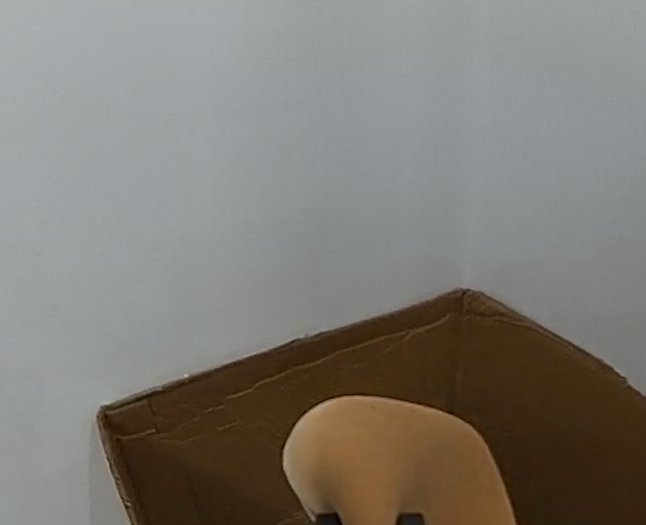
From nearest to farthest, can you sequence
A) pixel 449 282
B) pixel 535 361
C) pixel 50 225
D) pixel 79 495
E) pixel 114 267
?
pixel 50 225, pixel 114 267, pixel 79 495, pixel 535 361, pixel 449 282

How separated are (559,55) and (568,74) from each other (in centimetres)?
1.2

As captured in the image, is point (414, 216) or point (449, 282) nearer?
point (414, 216)

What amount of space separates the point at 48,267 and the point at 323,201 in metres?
0.159

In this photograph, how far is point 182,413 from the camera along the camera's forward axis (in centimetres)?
35.3

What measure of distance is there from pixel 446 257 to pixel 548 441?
0.479 ft

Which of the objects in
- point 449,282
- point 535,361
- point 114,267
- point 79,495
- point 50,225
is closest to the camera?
point 50,225

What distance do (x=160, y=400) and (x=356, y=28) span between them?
0.781 ft

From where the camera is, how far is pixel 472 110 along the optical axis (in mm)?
381

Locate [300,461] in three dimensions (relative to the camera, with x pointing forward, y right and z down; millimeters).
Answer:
(123, -5, 41)

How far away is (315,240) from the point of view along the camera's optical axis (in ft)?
1.195

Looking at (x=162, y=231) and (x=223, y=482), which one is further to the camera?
(x=223, y=482)

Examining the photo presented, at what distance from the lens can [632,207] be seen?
0.964 ft

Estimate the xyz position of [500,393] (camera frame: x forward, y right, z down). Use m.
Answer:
(0.419, 0.127, 0.092)

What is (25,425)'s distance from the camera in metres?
0.312

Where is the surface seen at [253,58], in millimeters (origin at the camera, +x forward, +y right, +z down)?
(305, -37, -106)

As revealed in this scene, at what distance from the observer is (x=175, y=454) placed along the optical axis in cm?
36.0

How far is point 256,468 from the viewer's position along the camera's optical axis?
399 millimetres

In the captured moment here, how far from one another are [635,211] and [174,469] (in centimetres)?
31.2

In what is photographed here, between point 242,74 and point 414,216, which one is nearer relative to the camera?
point 242,74

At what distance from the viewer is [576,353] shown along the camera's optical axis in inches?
13.76

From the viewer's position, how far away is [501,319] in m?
0.402

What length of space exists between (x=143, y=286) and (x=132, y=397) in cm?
6.5
